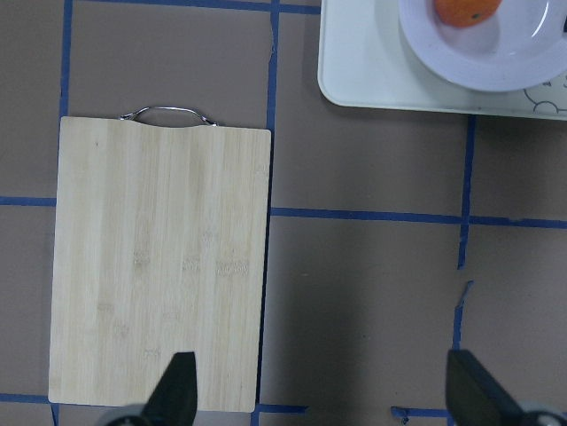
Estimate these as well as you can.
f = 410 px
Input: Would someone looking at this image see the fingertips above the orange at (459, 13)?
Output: No.
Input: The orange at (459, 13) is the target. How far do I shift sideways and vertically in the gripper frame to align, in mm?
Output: It's 175 mm right and 243 mm up in the gripper's frame.
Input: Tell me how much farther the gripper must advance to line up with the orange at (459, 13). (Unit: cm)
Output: Something like 31.9 cm.
